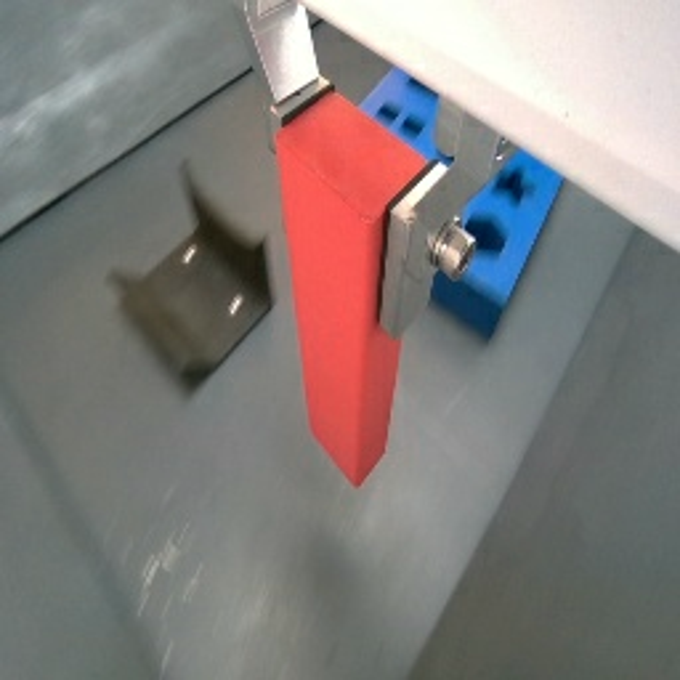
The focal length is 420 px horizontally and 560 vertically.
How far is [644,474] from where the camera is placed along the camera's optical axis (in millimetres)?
272

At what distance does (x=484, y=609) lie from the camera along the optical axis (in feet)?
0.916

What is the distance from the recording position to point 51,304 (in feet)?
1.397

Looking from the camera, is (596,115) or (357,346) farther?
(357,346)

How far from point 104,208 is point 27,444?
22.8 cm

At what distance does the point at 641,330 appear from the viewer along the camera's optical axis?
0.359 m

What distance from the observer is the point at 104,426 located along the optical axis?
368 millimetres

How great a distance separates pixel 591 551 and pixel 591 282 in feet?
0.846

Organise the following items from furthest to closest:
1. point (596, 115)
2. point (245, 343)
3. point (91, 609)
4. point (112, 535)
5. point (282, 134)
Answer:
point (245, 343) > point (112, 535) > point (91, 609) > point (282, 134) > point (596, 115)

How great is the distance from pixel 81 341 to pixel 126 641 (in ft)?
0.739

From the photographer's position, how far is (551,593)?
259 mm

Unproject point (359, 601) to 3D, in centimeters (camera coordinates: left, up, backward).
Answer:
(-2.1, -14.8, -31.0)

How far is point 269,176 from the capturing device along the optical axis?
0.510 meters

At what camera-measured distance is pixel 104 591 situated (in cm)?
29.9

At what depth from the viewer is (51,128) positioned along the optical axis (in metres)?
0.482

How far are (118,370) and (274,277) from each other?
0.549 feet

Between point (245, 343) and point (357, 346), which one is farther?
point (245, 343)

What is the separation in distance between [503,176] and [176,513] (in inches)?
16.00

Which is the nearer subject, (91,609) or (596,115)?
(596,115)

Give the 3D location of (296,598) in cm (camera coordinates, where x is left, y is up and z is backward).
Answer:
(2.7, -14.6, -31.1)

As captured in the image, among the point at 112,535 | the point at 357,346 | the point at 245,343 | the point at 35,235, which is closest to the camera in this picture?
the point at 357,346

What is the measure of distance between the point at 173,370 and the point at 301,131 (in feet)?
1.032

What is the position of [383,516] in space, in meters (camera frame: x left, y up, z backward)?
(-0.042, -0.108, -0.336)
